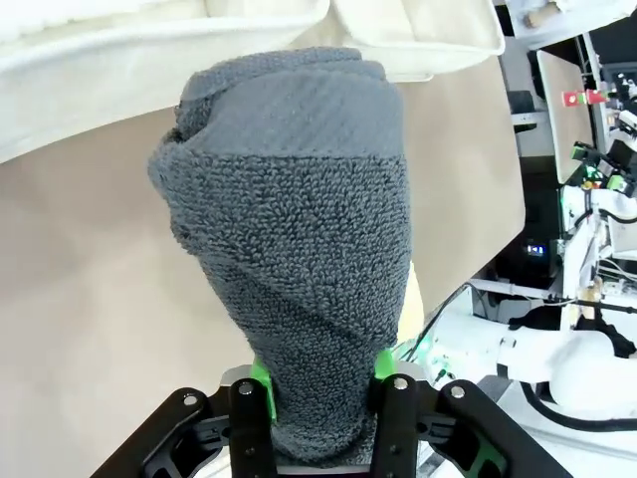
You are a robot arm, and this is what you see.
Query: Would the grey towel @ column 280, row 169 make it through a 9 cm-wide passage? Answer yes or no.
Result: yes
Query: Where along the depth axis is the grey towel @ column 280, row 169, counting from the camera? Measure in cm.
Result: 7.9 cm
